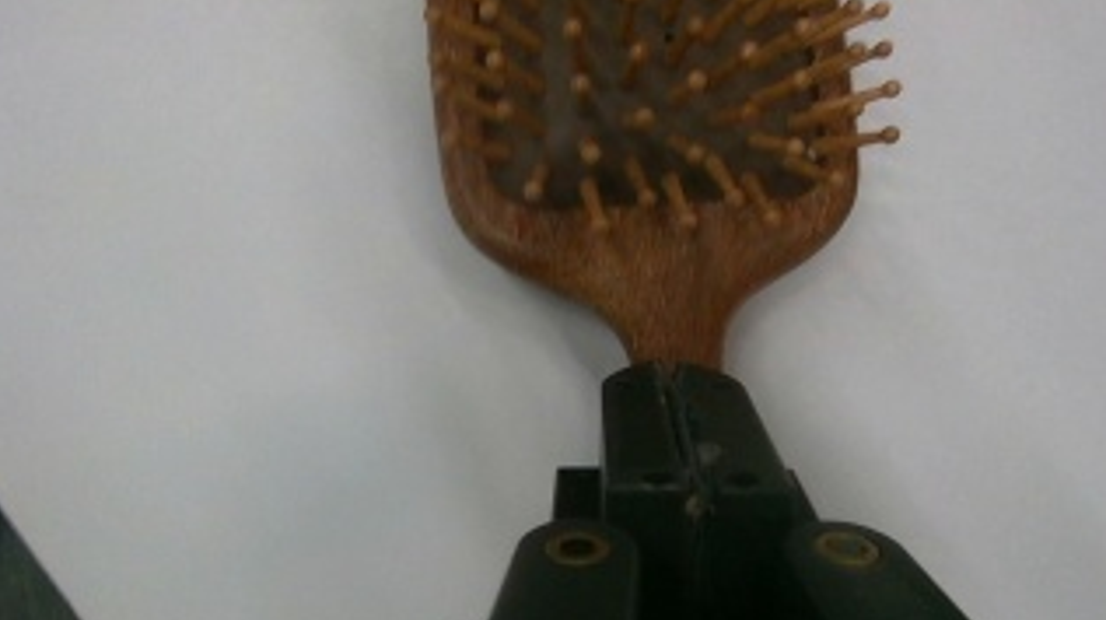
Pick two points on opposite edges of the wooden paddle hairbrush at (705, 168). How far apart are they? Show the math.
Physical size ≈ 7.3 cm
Opposite edges: (442, 168), (855, 168)
Size in pixels = 855 - 442 = 413 px
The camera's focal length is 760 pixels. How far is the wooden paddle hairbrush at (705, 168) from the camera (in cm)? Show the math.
Depth = focal length × physical size / size in pixels = 760 × 7.3 / 413 = 13.4 cm
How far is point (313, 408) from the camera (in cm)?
14.6
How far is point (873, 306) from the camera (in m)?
0.163
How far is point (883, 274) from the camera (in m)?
0.164
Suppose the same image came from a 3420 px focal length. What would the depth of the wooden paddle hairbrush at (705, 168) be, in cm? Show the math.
Depth = focal length × physical size / size in pixels = 3420 × 7.3 / 413 = 60.5 cm
